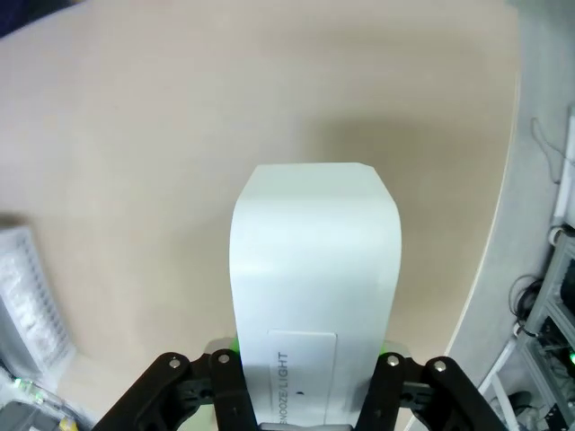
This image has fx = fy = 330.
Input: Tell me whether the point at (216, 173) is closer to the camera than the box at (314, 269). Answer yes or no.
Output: No.
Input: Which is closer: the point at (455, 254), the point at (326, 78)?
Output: The point at (326, 78).
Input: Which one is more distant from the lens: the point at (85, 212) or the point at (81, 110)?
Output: The point at (85, 212).
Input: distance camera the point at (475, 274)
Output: 246 mm.
